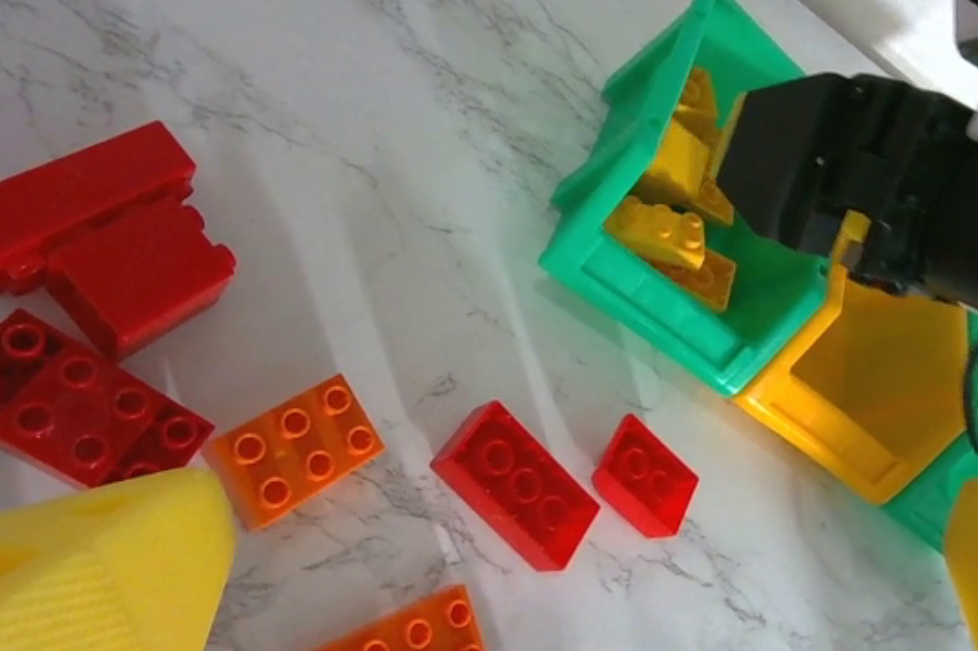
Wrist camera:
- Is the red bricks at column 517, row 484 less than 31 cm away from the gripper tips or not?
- Yes
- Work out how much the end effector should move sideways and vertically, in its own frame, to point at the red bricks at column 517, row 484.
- Left: 2.8 cm and down: 13.0 cm
